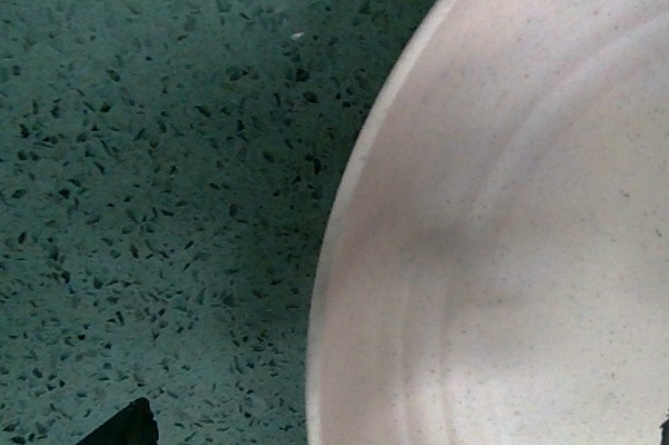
[INFO] tip-to-pink plate at pixel (x=601, y=299) offset (inches): right by 2 / up by 0 / forward by 2
